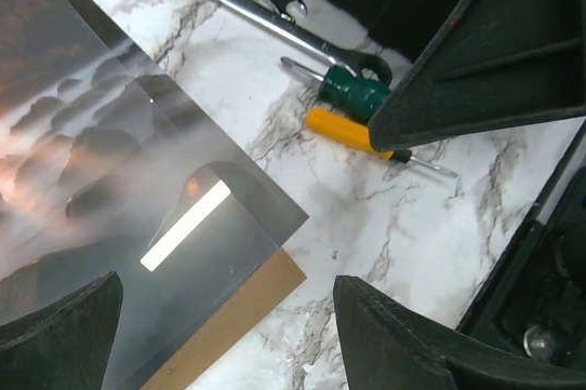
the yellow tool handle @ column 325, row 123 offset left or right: right by 66 mm
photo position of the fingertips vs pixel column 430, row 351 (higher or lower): higher
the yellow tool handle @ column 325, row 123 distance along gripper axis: 194 mm
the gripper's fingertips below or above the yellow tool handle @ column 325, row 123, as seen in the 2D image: below
